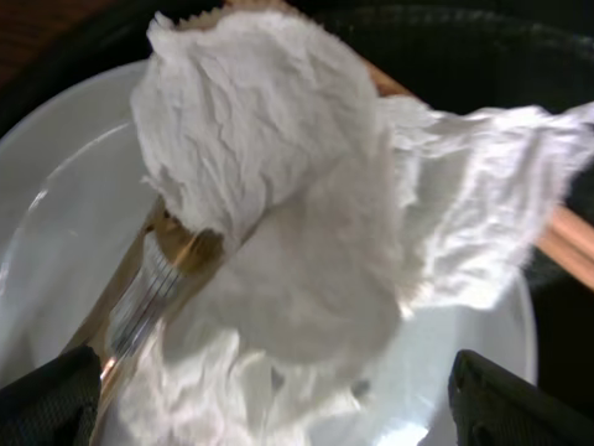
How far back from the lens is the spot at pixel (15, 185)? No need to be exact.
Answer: The spot at pixel (15, 185) sits about 11 cm away.
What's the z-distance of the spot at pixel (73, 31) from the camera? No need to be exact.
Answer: It's 11 cm away.
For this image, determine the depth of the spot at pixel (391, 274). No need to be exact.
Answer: Somewhere near 9 cm.
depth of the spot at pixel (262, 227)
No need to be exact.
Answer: It's about 9 cm away.
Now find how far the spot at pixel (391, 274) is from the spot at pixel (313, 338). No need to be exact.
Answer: Looks like 2 cm.
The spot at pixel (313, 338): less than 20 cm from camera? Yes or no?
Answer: yes
